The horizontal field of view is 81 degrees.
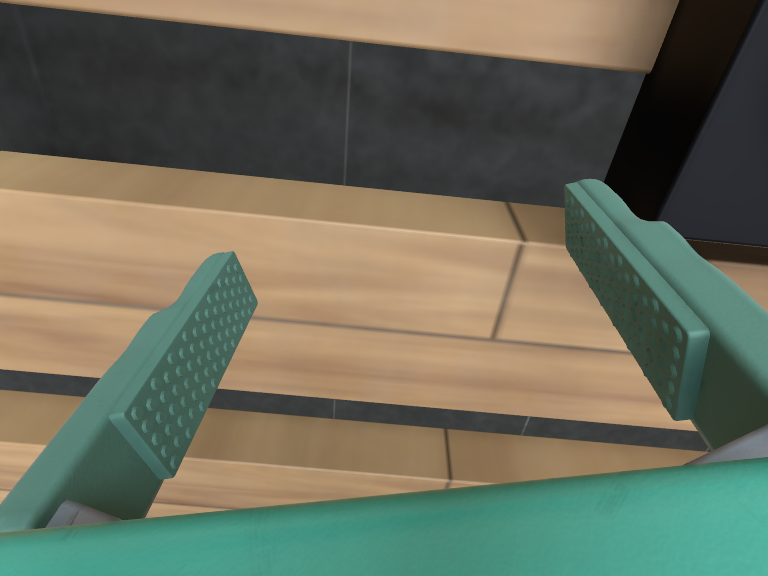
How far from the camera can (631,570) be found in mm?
37

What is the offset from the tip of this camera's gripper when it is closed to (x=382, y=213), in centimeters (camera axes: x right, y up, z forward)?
(-0.5, 2.7, 9.1)

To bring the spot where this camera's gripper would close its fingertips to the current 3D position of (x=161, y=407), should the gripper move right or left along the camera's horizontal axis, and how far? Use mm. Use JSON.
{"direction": "left", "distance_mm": 55}

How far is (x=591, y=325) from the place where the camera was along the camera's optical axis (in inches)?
10.00

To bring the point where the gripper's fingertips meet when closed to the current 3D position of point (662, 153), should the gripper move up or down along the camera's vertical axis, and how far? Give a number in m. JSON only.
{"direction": "up", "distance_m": 0.038}

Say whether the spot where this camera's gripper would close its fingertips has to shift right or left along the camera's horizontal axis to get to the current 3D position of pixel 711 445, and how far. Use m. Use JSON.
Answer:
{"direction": "right", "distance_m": 0.054}

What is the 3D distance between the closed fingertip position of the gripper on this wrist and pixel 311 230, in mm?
91

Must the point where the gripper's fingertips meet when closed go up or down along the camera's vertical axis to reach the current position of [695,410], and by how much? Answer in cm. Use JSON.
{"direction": "down", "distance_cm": 3.5}

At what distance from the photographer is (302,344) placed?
0.27 metres

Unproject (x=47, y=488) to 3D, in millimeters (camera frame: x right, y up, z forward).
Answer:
(-58, -34, 77)

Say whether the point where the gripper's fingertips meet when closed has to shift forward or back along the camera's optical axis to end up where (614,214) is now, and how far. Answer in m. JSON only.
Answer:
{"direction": "back", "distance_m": 0.036}

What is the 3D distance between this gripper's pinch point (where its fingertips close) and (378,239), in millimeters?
83

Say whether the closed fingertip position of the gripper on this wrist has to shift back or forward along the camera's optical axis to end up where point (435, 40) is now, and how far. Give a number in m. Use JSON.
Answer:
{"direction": "forward", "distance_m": 0.030}

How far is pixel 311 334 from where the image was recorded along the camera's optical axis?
0.27 metres

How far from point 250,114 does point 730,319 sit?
94.7 centimetres

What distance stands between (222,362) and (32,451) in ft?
1.05

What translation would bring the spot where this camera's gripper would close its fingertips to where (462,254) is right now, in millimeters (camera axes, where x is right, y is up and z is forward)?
(36, 5, 85)

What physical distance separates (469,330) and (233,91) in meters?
0.81

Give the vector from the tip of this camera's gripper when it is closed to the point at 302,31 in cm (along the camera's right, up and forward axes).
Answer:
(-3.6, 8.8, 3.0)

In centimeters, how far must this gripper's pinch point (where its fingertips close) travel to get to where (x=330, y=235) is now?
8.8
